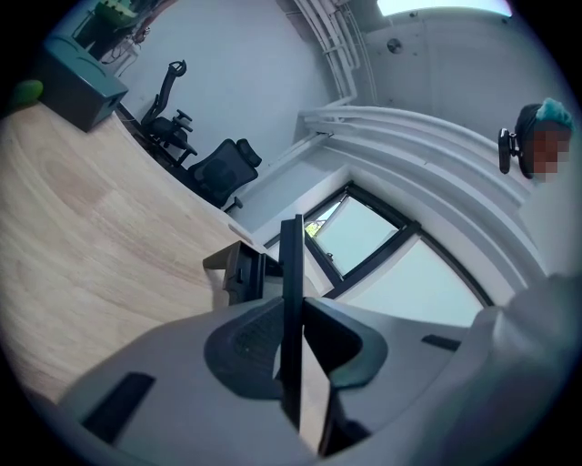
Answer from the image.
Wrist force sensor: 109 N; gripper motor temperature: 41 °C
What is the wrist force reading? The wrist force sensor reads 109 N.
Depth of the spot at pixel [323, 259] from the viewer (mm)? 1233 mm
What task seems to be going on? Unclear, perhaps handling a dark object
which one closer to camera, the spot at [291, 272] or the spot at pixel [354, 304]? the spot at [291, 272]
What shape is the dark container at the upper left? Rectangular box
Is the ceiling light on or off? On
